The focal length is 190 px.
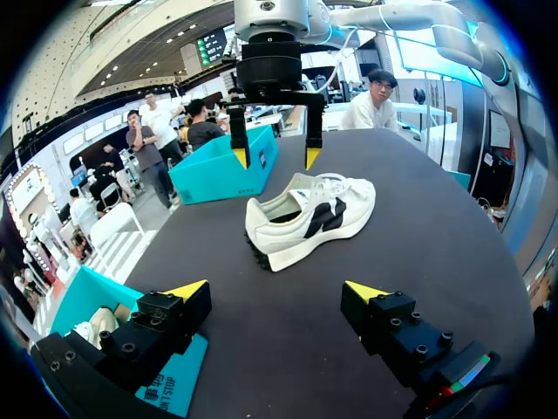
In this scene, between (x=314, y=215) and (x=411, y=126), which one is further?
(x=411, y=126)

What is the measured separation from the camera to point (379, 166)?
1.727ft

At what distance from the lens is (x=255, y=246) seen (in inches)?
12.03

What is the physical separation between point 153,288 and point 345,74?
7072 mm

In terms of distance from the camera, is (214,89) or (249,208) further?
(214,89)

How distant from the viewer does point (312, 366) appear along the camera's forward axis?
0.171m

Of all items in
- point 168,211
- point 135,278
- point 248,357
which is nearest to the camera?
point 248,357

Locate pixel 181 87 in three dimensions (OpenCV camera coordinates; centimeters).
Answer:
(-432.8, -572.2, 608.9)

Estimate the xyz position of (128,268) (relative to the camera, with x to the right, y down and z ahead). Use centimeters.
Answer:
(-177.3, 65.0, 160.1)

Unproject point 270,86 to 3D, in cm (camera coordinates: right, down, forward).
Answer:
(-0.6, -12.1, 14.6)

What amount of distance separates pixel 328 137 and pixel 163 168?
224.6 centimetres

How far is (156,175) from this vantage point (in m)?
2.072

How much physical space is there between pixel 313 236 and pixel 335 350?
186 millimetres

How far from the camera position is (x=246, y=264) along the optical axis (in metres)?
0.338

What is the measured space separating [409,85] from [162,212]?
580.6cm

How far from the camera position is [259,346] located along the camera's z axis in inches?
8.19

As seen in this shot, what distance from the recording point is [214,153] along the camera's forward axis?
2.690ft

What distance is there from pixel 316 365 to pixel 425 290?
197 millimetres

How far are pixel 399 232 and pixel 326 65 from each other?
717.2 centimetres

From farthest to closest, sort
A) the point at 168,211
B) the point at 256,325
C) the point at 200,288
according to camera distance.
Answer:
the point at 168,211, the point at 256,325, the point at 200,288

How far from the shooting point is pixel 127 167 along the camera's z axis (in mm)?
4043

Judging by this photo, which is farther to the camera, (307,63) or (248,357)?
(307,63)

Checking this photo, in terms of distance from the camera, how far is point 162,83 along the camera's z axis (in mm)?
5200
